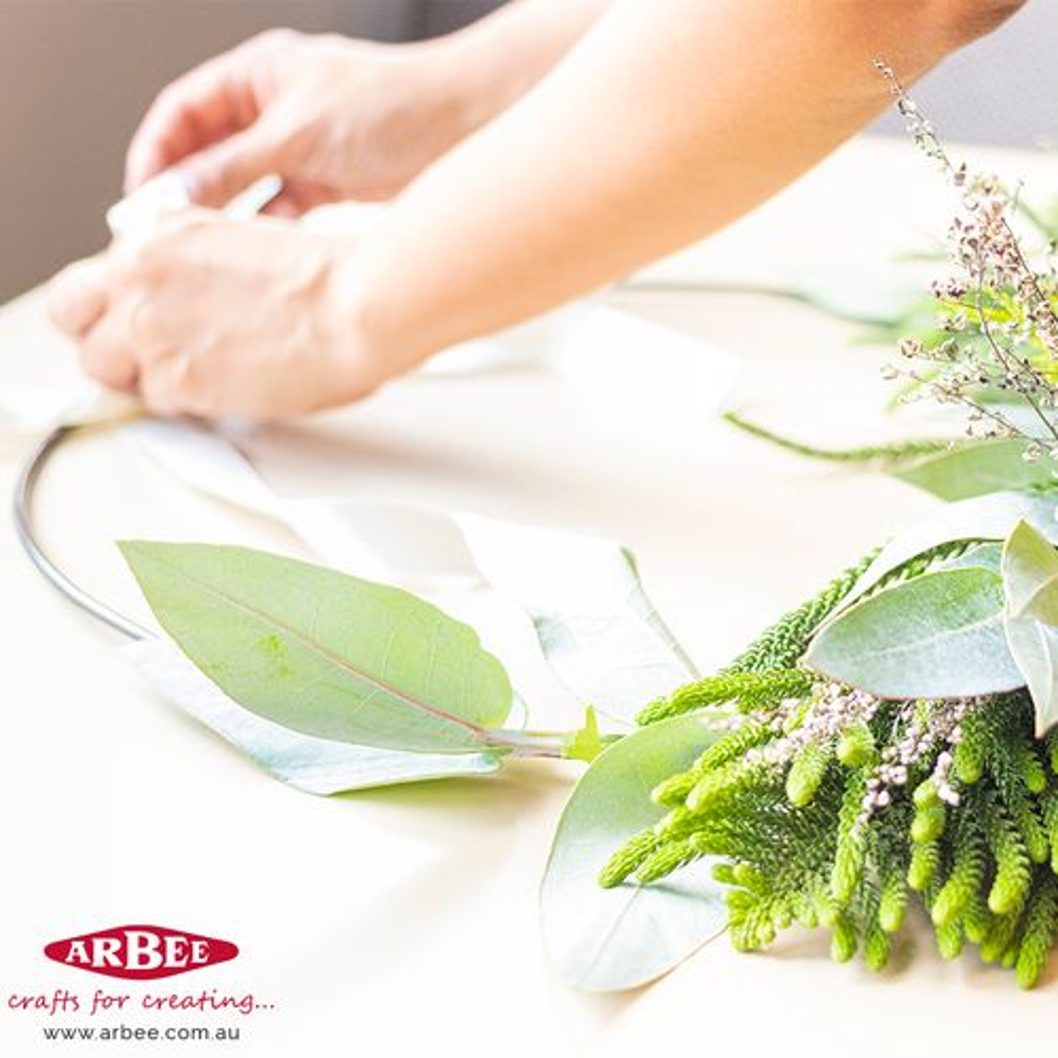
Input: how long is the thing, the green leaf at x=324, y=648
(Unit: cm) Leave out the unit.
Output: 12.0
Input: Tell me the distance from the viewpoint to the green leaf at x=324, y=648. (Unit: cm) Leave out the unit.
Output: 79.0
